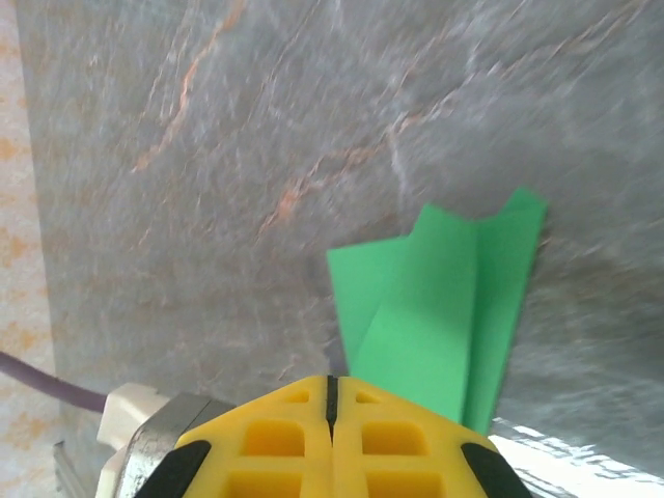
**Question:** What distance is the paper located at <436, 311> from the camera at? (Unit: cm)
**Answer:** 13

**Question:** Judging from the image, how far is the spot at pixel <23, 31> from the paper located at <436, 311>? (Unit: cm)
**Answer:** 65

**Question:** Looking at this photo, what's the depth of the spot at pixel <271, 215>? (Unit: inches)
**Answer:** 8

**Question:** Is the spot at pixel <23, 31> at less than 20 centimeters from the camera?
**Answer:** no

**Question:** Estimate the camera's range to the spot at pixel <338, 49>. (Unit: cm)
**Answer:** 15

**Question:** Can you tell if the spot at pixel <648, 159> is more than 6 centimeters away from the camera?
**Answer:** yes

